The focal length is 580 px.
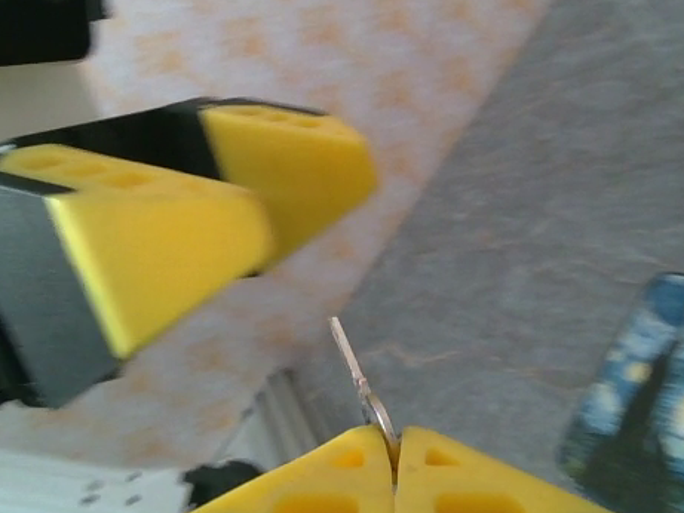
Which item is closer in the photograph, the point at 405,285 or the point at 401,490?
the point at 401,490

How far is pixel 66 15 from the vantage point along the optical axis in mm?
172

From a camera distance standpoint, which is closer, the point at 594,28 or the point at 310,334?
the point at 594,28

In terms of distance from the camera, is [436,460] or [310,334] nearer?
[436,460]

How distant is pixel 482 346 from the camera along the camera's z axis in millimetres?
507

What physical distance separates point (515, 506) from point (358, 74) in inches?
28.15

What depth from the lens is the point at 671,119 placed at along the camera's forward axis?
460 mm

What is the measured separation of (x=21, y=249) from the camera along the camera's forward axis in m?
0.124

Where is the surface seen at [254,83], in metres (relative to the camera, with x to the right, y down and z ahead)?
(-0.104, -0.207, 0.700)

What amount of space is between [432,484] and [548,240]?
0.471 metres

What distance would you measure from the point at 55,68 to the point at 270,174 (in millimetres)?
74

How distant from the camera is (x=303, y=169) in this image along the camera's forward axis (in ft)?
0.576

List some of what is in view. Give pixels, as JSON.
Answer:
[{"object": "key", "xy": [358, 372]}]

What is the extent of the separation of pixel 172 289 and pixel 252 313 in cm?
67.0

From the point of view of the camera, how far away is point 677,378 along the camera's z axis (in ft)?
0.896

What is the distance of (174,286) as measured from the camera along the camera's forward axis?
0.120 meters

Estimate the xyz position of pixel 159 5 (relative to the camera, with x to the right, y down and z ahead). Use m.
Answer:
(-0.199, -0.277, 0.647)

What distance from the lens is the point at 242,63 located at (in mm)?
690
